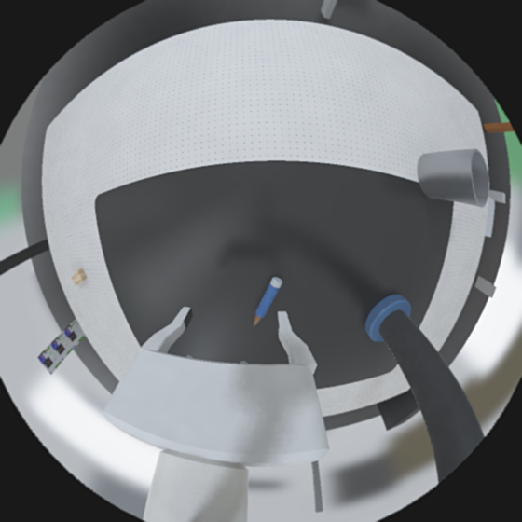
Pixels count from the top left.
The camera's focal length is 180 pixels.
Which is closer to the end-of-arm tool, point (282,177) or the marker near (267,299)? the marker near (267,299)
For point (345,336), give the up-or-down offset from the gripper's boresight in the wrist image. down: 0.106 m
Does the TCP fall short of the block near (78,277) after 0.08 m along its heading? no
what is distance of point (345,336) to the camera around 0.259 m
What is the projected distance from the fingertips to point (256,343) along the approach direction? around 0.067 m
